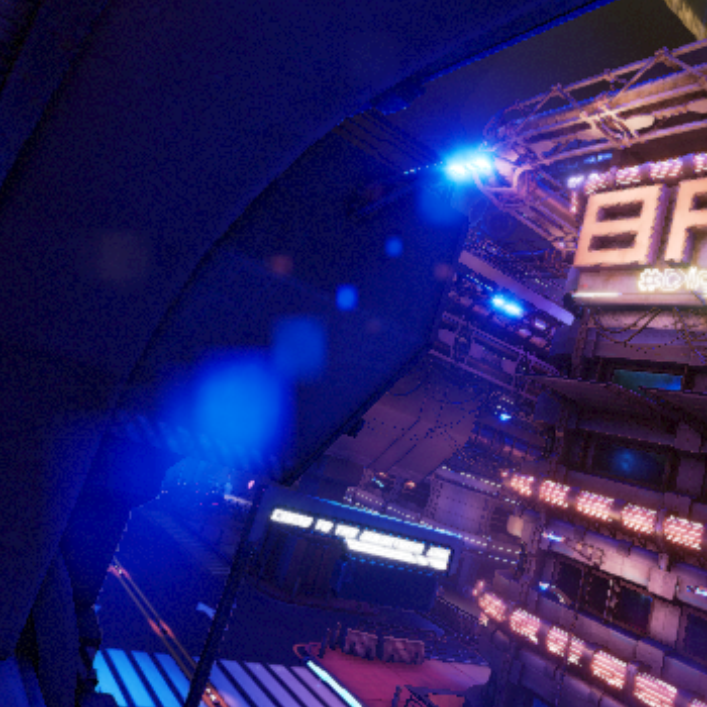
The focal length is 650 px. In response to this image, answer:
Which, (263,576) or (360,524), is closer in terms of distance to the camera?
(360,524)

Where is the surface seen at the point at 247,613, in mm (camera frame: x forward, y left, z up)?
(31936, 4816, -11699)

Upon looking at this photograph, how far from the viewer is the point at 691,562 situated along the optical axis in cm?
2141

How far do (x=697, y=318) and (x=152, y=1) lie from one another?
22.6 metres

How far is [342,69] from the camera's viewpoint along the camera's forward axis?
6049 millimetres

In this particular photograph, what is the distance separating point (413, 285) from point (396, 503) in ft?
165

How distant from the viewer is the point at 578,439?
86.6 feet

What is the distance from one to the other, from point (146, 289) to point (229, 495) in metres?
60.2

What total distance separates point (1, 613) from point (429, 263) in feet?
28.0

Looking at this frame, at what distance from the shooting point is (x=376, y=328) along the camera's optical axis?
11.9 meters

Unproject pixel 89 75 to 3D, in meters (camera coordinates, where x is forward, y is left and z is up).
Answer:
(6.55, 2.76, 2.94)

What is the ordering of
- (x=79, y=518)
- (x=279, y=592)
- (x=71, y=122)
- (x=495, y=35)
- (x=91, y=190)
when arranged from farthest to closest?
(x=279, y=592), (x=79, y=518), (x=91, y=190), (x=71, y=122), (x=495, y=35)

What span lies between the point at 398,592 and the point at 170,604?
724 inches

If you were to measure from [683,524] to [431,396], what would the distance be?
1604 centimetres

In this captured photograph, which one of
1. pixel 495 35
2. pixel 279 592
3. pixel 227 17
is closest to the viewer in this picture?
pixel 227 17

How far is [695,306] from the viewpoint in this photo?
22.6 m

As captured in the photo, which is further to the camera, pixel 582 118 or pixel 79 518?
pixel 582 118

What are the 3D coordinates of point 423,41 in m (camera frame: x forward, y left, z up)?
(5.39, -0.62, 2.77)

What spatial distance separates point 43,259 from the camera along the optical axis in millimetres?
8464

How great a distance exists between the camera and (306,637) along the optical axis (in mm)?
31246

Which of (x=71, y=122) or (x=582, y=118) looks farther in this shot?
(x=582, y=118)

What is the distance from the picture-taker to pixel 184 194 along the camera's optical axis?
804 centimetres

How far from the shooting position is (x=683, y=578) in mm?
21328
